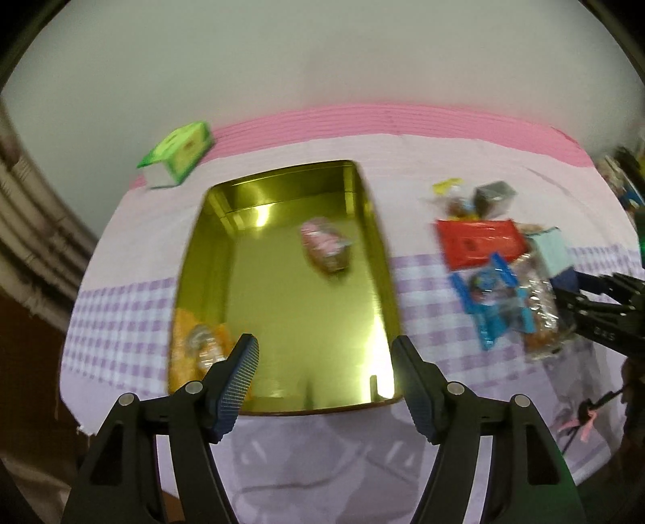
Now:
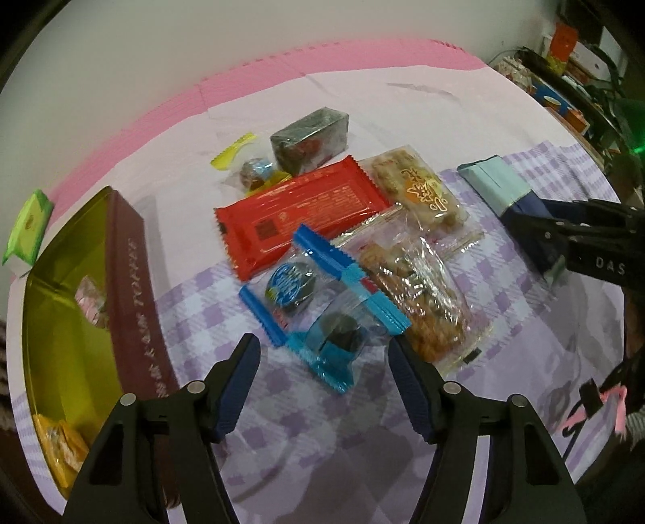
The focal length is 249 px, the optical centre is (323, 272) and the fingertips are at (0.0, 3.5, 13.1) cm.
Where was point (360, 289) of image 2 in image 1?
[522, 300]
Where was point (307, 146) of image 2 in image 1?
[494, 204]
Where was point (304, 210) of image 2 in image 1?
[490, 242]
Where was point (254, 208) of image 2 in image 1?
[461, 229]
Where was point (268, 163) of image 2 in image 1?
[470, 204]
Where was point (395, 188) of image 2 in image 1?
[532, 247]
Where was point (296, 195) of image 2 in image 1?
[485, 232]
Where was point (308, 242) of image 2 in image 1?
[496, 261]
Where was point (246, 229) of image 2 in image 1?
[456, 240]
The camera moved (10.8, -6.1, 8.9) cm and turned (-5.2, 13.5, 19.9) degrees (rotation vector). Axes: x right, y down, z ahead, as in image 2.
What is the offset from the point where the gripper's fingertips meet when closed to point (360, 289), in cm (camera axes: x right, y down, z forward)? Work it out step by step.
Same point in image 1: (522, 300)
Lens distortion: too large to triangulate
Depth ≈ 11.7 cm
Right of the camera = (x − centre x) × depth ÷ focal length = (360 − 323) × 11.7 ÷ 249 = 1.7 cm
Down from the camera = (y − centre y) × depth ÷ focal length = (289 − 272) × 11.7 ÷ 249 = 0.8 cm
From the fingertips = (right, down, depth) − fingertips = (1.7, 0.8, 11.7) − (0.0, 3.5, 13.1) = (1.7, -2.7, -1.4) cm
Between the fingers? no
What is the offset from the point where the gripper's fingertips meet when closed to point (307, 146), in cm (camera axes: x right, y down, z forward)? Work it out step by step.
Same point in image 1: (494, 204)
Lens distortion: too large to triangulate
Depth ≈ 16.2 cm
Right of the camera ≈ -1.1 cm
Down from the camera ≈ -9.0 cm
From the fingertips = (right, down, depth) − fingertips = (-1.1, -9.0, 16.2) − (0.0, 3.5, 13.1) = (-1.1, -12.5, 3.1) cm
Between the fingers? no
